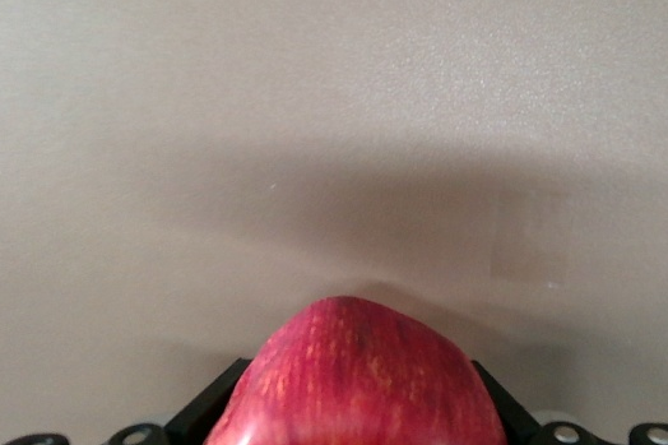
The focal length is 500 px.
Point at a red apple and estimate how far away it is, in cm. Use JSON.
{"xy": [357, 397], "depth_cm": 8.8}
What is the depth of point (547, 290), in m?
0.155
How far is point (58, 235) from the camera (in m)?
0.172
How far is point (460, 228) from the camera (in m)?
0.156
